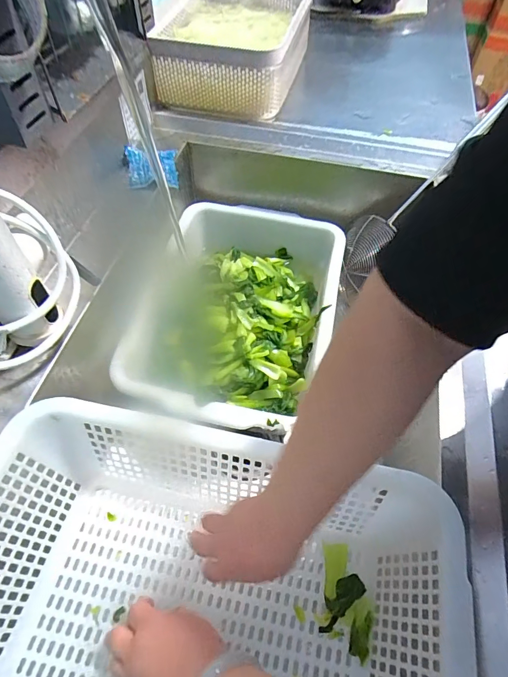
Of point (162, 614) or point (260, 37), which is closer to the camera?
point (162, 614)

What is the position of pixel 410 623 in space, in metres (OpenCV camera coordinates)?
(0.143, 0.262, 0.321)

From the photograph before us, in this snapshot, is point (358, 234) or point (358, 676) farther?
point (358, 234)

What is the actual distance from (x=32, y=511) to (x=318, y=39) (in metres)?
1.296

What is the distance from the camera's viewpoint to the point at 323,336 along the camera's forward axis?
61.7 cm

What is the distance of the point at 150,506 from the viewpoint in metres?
0.454

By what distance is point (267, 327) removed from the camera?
62.4 centimetres

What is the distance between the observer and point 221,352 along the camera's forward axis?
595 mm

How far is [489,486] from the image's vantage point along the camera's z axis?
343 mm

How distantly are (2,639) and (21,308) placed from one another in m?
0.331

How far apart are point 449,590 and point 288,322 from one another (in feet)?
1.490

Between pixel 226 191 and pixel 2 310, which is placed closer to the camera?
pixel 2 310

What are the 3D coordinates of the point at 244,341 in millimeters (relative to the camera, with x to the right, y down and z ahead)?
(-14, 10, 604)

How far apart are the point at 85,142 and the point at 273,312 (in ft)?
1.196

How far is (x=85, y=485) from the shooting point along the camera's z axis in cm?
45.6

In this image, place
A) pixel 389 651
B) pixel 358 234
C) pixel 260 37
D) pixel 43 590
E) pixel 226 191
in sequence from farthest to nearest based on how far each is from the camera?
1. pixel 260 37
2. pixel 226 191
3. pixel 358 234
4. pixel 43 590
5. pixel 389 651

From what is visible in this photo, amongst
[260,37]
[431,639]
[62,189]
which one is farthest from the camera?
[260,37]

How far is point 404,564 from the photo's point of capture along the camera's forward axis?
1.172 ft

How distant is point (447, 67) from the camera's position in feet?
3.217

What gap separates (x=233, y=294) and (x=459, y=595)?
513 mm

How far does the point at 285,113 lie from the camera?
814 millimetres

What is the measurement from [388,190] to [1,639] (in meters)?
0.839

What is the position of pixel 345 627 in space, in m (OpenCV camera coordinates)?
(0.095, 0.303, 0.366)
